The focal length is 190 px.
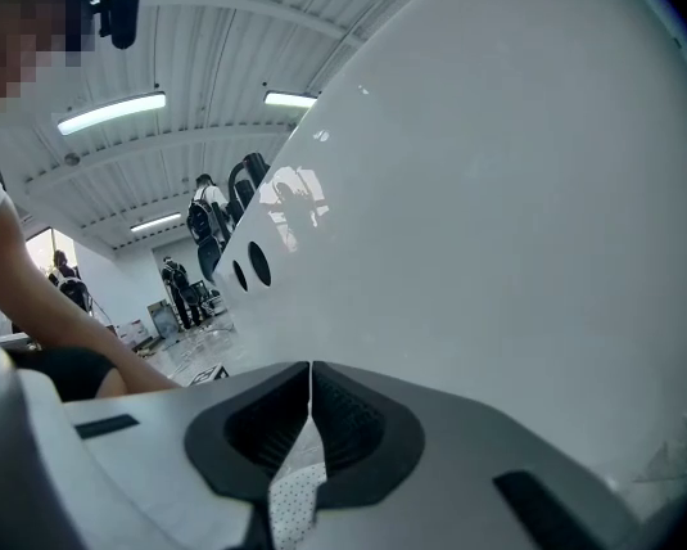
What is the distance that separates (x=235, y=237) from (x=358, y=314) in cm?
41.2

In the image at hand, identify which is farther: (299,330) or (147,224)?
(147,224)

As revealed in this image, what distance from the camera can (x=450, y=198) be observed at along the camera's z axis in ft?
0.403

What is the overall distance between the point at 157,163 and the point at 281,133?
2.266 m

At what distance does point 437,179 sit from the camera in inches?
4.85

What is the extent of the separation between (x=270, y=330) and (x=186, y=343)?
101.28 inches

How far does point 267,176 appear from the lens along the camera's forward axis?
0.848 feet

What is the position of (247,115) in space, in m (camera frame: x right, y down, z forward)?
(-1.441, -2.544, 2.298)

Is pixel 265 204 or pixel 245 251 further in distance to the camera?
pixel 245 251

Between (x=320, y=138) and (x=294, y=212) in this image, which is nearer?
(x=320, y=138)

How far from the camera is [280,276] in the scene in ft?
1.148

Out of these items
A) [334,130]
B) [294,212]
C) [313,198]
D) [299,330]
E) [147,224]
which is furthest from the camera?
[147,224]

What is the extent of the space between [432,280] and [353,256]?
8.3cm

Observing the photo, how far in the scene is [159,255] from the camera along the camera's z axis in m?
3.281

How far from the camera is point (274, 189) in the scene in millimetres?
259

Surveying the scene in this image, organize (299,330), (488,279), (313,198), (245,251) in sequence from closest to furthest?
(488,279) → (313,198) → (299,330) → (245,251)

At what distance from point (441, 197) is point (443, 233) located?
26mm

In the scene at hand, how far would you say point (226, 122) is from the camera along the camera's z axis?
7.303ft

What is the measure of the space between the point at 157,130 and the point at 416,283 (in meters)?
3.503

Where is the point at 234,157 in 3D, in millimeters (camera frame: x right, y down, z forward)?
(-2156, -2411, 3197)

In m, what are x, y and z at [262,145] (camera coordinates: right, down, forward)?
(-1.585, -2.655, 3.305)

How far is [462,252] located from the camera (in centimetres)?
13.1

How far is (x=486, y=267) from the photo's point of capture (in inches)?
4.85
